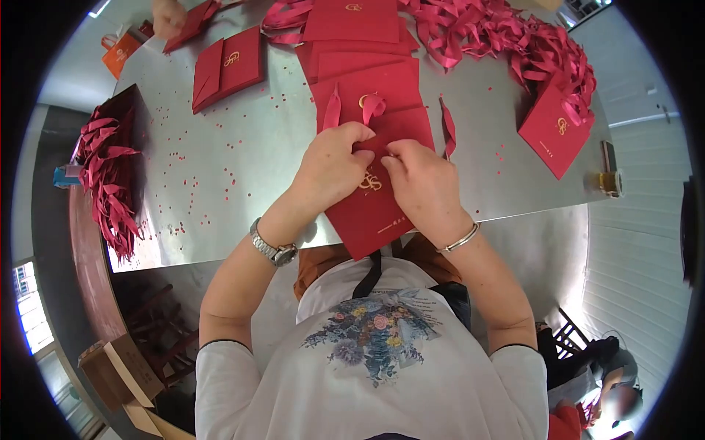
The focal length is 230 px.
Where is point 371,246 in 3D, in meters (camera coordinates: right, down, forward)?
(0.021, 0.020, 0.312)

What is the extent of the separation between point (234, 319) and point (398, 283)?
0.265 meters

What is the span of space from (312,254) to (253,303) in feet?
0.752

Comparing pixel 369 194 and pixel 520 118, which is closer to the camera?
pixel 369 194

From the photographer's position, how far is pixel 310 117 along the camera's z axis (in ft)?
0.983

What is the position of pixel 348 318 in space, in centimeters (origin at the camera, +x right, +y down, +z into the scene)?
(-1.0, 11.9, 28.9)

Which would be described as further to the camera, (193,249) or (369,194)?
(193,249)

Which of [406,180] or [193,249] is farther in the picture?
[193,249]

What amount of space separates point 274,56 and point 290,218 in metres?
0.314

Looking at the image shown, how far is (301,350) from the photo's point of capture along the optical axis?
225 mm

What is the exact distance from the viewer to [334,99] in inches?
10.09

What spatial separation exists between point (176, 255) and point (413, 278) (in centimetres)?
45.2

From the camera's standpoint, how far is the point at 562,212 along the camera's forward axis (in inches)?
44.14

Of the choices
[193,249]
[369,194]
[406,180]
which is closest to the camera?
[406,180]

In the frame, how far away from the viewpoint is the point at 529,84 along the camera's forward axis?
0.294 meters

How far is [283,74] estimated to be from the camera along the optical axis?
28.8cm

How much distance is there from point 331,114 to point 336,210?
0.130 metres

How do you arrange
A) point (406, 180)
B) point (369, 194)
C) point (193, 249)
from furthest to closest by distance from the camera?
point (193, 249) > point (369, 194) > point (406, 180)

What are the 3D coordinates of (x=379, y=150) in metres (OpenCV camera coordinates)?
(0.029, -0.099, 0.262)

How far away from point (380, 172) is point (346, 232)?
93 mm

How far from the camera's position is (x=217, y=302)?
8.79 inches

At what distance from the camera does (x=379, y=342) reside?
0.249m

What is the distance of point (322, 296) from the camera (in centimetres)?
38.5
